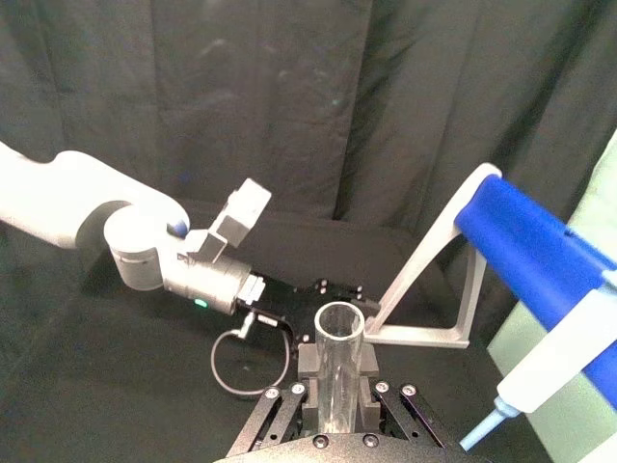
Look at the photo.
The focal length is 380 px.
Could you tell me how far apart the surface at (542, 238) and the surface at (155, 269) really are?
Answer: 376 mm
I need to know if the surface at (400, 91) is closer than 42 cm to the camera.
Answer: Nope
